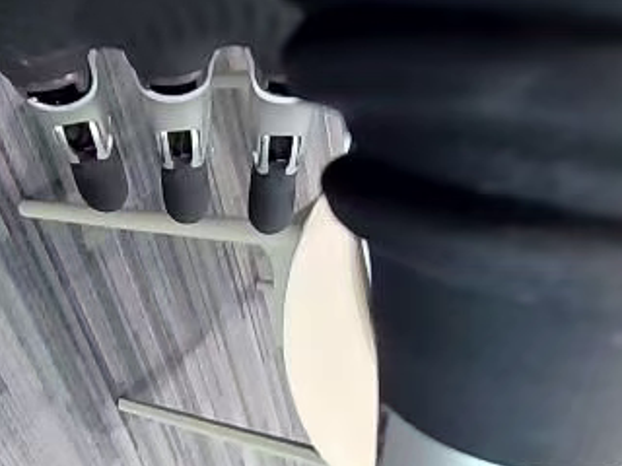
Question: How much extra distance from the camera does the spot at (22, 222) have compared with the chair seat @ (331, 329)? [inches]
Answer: 4.8 inches.

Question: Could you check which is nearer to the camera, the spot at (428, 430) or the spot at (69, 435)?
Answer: The spot at (428, 430).

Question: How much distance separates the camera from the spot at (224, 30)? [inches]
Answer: 2.9 inches.

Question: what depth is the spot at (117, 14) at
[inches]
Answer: 2.8 inches.

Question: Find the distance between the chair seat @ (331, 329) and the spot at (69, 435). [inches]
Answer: 18.5 inches.

